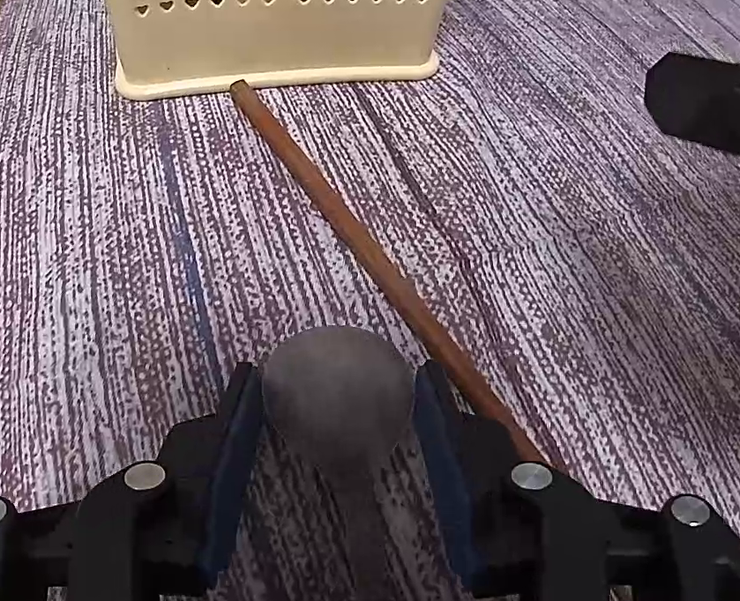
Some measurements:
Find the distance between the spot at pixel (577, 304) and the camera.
15.7 centimeters
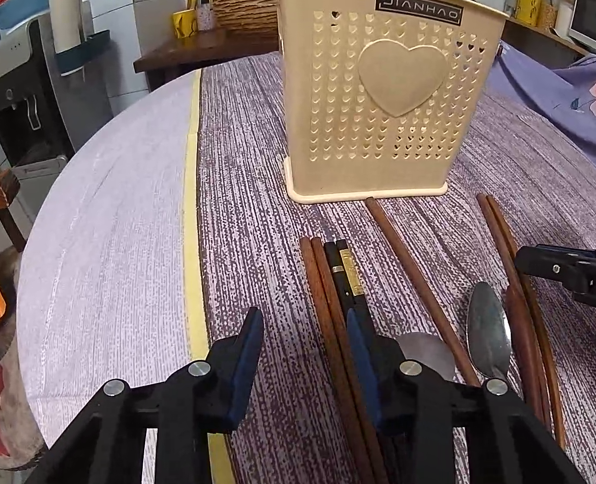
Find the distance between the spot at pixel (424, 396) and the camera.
6.0 centimeters
